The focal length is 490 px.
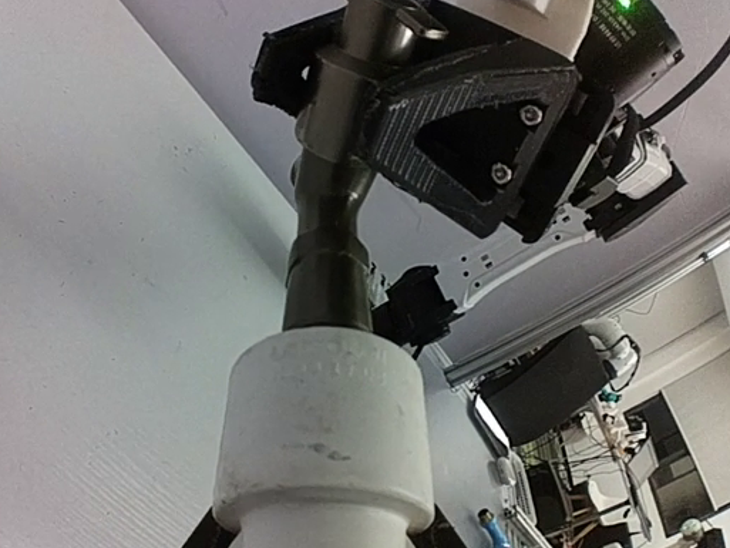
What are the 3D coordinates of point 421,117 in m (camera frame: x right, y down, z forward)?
(0.014, -0.037, 0.112)

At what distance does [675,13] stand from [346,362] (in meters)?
0.783

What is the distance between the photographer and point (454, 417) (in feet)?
2.732

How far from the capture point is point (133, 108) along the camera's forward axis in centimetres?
50.4

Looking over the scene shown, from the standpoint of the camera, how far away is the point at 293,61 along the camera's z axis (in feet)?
0.375

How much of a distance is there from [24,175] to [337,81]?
14.07 inches

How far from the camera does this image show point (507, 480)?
87.0 centimetres

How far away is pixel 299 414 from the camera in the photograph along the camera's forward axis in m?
0.074

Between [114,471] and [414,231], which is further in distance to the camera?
[414,231]

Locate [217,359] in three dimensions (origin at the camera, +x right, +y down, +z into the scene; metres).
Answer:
(-0.137, 0.080, 0.432)

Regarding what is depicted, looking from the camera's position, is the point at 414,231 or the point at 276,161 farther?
the point at 414,231

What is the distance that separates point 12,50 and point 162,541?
0.478m

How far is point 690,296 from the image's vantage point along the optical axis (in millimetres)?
4348

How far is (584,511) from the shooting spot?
3.470 m

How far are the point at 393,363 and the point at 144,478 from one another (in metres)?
0.299

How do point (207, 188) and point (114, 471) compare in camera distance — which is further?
point (207, 188)

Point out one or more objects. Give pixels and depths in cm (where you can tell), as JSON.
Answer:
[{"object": "white pipe fitting", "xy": [326, 433], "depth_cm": 7.2}, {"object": "faucet", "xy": [339, 212]}]

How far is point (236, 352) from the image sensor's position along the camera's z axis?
0.462 metres
